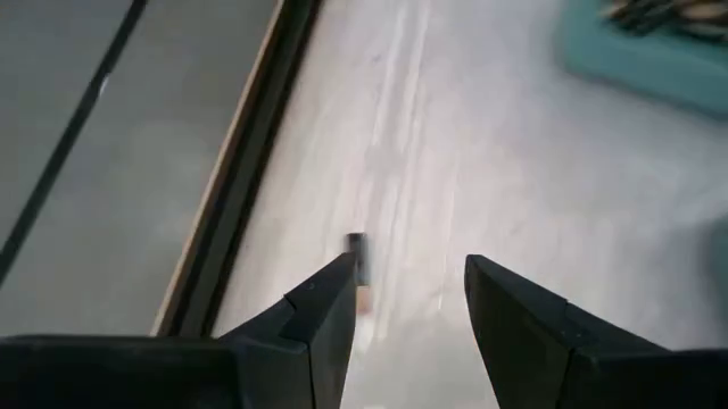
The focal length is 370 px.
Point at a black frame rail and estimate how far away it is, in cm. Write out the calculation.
Position in the image: (240, 170)
Edges: (220, 161), (261, 175)
Size in the image = √((261 − 220)² + (175 − 161)²) = 43 px
True size ≈ 2.6 cm
Distance from the camera = focal length × true size / size in the image = 370 × 2.6 / 43 = 22.4 cm
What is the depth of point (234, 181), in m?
0.224
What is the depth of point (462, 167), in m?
0.225
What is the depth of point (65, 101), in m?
1.364
